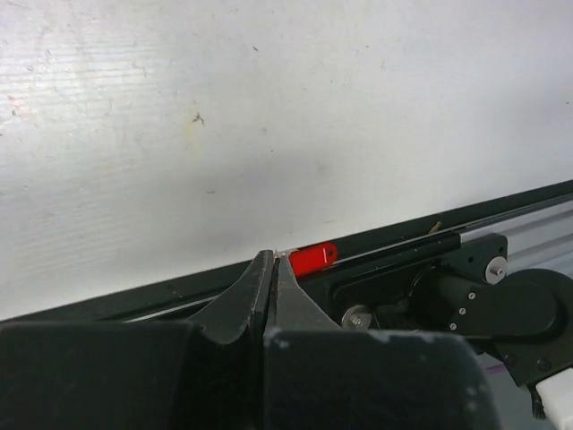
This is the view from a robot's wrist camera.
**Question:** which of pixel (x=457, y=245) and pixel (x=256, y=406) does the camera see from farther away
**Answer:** pixel (x=457, y=245)

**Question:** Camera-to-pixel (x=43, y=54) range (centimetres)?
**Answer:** 19.7 centimeters

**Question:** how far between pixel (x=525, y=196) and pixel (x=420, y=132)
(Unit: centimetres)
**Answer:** 15.9 centimeters

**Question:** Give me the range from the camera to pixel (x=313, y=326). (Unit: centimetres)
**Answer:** 7.5 centimeters

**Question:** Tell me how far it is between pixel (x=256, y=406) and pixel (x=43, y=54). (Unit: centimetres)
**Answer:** 22.6 centimeters

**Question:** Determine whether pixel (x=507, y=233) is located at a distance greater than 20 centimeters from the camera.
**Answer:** yep

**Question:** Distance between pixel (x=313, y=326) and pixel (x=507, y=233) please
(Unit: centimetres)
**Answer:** 36.5 centimeters

